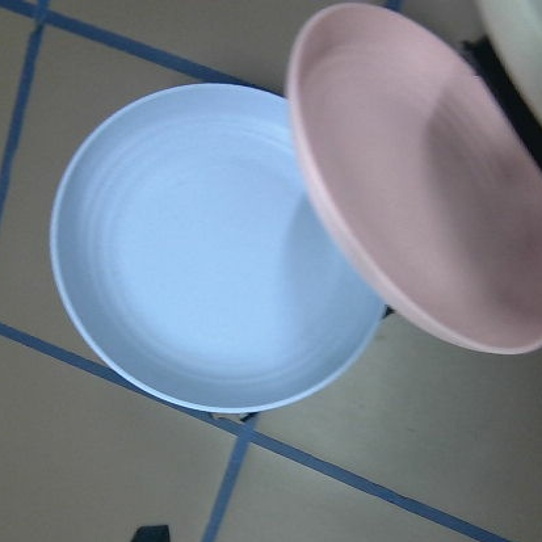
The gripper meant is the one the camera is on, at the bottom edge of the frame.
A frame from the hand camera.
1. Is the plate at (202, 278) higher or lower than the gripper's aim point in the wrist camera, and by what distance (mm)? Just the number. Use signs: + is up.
+56
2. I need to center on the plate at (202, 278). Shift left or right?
left
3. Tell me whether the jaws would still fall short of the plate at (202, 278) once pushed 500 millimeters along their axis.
No.
